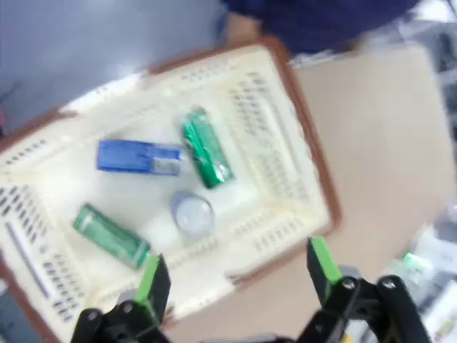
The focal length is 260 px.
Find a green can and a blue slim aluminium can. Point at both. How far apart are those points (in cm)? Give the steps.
Green can: pixel (208, 149), depth ≈ 40.4 cm
Blue slim aluminium can: pixel (139, 156), depth ≈ 38.1 cm
Difference across the image ≈ 10.5 cm
Depth difference = 40.4 − 38.1 = 2.3 cm
Distance = √(difference across the image² + depth difference²) = √(10.5² + 2.3²) = 10.7 cm
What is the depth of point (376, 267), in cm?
60.1
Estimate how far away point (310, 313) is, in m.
0.57
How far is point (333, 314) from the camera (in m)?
0.08
